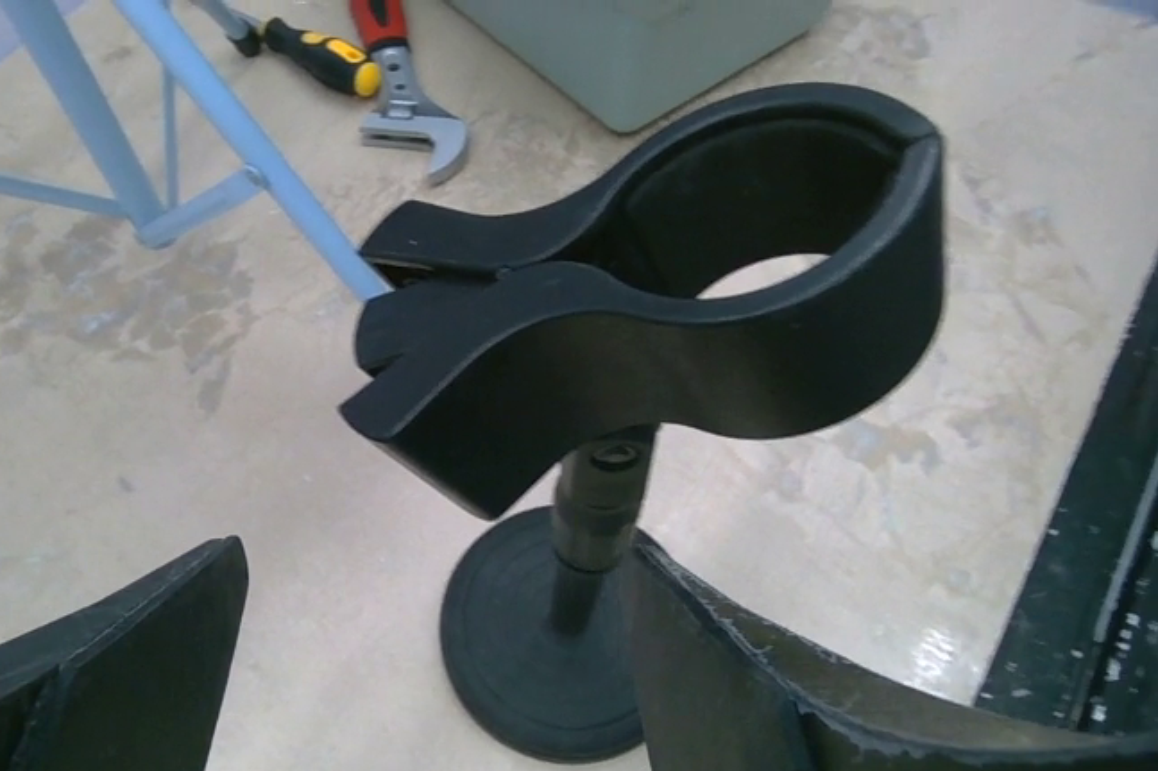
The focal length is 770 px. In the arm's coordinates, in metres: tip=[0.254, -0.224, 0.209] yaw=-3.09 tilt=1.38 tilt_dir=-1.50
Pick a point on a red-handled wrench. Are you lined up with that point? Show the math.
Red-handled wrench: pixel (410, 124)
Where the gripper would land, going straight down: (482, 735)
Error right in the picture ≈ -0.041 m
Error up in the picture ≈ 0.347 m
Picture right, in the arm's axes = (cos(yaw), sin(yaw)) = (cos(-3.09), sin(-3.09)) = (-0.999, -0.052)
Picture up, in the arm's axes = (-sin(yaw), cos(yaw)) = (0.052, -0.999)
Move = error right × picture right + error up × picture up = -0.041 × (-0.999, -0.052) + 0.347 × (0.052, -0.999) = (0.059, -0.345) m
Goal = tip + move = (0.254, -0.224) + (0.059, -0.345) = (0.313, -0.569) m
Length of the move = √(0.059² + (-0.345)²) = 0.350 m
Lined up (within 0.02 m)? 0.350 ≥ 0.02, so no
